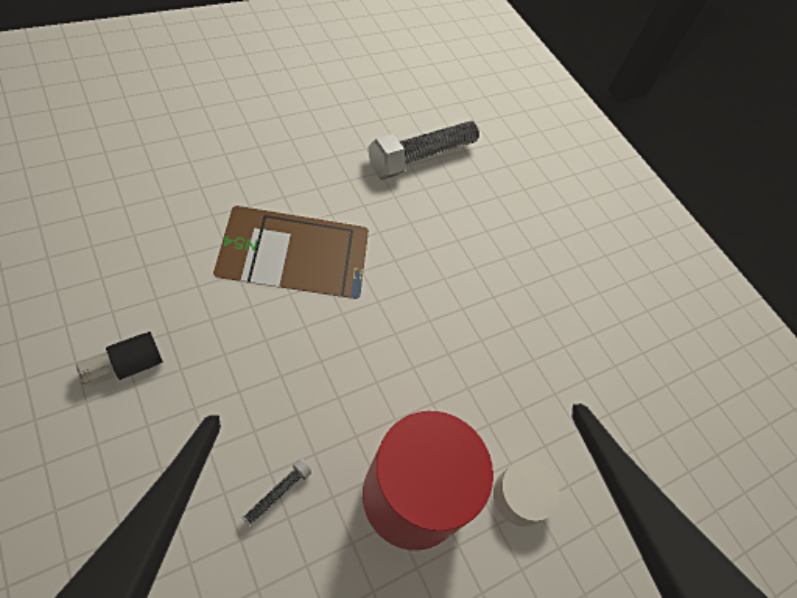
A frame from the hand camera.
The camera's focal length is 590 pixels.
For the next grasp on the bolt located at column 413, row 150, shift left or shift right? I'm going with right.
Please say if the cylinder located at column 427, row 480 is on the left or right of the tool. From what I can see, right.
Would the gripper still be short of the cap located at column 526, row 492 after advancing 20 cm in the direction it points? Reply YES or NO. NO
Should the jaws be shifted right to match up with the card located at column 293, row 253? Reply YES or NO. NO
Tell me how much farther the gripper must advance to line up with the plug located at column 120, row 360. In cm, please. Roughly 14.3 cm.
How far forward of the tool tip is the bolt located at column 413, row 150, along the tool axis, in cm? Around 28.7 cm to go.
